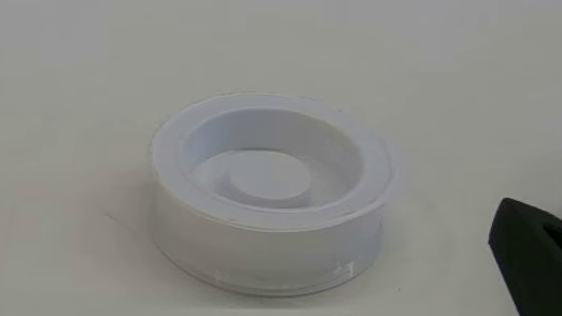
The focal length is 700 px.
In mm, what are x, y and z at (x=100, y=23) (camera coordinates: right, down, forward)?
(-123, -92, 476)

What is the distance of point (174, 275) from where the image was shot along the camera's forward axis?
0.909 ft

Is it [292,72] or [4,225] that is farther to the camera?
[292,72]

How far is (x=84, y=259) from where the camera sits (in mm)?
279

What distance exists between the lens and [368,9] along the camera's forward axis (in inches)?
20.74

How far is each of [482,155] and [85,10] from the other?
0.29 metres

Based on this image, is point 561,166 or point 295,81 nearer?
point 561,166

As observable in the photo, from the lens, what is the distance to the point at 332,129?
0.32m

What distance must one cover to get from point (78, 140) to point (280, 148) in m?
0.11

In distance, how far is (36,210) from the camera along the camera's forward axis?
0.993 feet

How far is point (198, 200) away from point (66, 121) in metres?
0.14

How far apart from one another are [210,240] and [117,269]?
4.4 cm

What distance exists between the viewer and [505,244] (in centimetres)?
12.1

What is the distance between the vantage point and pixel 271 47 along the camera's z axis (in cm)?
46.3

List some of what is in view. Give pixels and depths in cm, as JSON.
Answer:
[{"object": "white round lid", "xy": [272, 188], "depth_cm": 29.6}]

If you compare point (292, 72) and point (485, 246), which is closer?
point (485, 246)

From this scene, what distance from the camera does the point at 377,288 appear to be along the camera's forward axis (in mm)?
283

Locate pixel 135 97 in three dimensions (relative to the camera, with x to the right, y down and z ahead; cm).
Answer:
(-8.3, -3.4, 39.5)
